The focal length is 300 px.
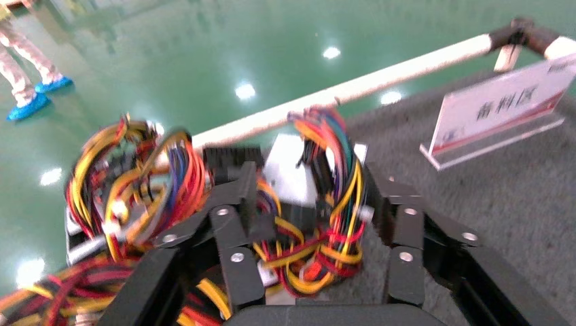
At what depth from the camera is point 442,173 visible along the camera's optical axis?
368mm

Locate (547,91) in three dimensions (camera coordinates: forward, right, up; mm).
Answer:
(365, 321, 93)

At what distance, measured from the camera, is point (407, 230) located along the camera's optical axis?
0.103 m

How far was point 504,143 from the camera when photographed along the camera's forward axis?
1.250ft

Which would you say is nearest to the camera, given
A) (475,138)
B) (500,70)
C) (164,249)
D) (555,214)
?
(164,249)

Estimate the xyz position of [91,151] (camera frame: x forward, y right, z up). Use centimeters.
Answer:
(23.1, -15.6, 1.1)

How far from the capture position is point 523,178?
1.132 feet

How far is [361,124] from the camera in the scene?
0.449 meters

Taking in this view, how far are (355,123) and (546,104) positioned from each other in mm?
246

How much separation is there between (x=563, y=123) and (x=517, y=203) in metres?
0.157

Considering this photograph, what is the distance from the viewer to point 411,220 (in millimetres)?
109

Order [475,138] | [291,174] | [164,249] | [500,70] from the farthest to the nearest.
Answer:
1. [500,70]
2. [475,138]
3. [291,174]
4. [164,249]

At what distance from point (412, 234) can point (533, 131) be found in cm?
40.2

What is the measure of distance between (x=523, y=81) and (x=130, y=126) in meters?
0.425

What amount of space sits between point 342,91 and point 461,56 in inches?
7.33

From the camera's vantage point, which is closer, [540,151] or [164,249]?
[164,249]

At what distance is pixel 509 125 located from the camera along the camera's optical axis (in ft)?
1.291

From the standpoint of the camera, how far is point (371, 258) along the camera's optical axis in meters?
0.310

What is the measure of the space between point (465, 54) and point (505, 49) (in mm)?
93

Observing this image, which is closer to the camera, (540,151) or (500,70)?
(540,151)

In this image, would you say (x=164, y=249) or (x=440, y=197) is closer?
(x=164, y=249)

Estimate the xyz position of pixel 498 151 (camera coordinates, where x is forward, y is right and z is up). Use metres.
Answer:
(0.376, 0.268, 0.019)

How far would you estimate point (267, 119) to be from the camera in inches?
15.64
